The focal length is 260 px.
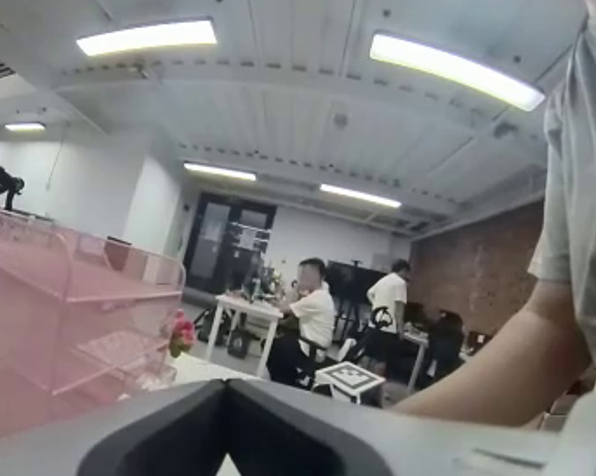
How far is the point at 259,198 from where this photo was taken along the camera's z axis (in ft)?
15.420

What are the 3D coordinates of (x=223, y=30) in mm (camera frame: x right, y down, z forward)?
(-501, -1741, 1825)

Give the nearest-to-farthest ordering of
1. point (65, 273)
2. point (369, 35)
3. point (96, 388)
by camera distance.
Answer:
point (65, 273)
point (96, 388)
point (369, 35)

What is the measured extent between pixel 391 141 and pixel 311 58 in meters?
1.473

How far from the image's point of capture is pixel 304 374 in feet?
6.948

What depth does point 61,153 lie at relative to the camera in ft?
10.609

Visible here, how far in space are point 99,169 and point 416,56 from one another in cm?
419.1

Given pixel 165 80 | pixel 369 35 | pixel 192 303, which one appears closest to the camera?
pixel 369 35

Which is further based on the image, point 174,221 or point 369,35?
point 174,221

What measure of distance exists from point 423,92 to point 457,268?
2.783 m

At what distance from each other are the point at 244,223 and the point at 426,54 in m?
3.754

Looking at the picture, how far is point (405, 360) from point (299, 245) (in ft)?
8.152

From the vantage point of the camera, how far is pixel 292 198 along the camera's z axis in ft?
15.687

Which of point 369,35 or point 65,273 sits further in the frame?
point 369,35

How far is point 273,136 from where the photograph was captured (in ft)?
11.551

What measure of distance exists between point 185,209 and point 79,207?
1896 millimetres

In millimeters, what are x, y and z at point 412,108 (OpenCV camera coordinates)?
(1053, -1125, 2264)

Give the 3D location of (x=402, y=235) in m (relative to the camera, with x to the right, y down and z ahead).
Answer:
(1.971, -0.059, 5.091)

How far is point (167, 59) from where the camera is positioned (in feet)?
7.060

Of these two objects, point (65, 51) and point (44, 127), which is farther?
point (44, 127)

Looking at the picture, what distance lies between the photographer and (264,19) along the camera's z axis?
1725mm

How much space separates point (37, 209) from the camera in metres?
2.996

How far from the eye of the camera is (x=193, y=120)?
329.9cm
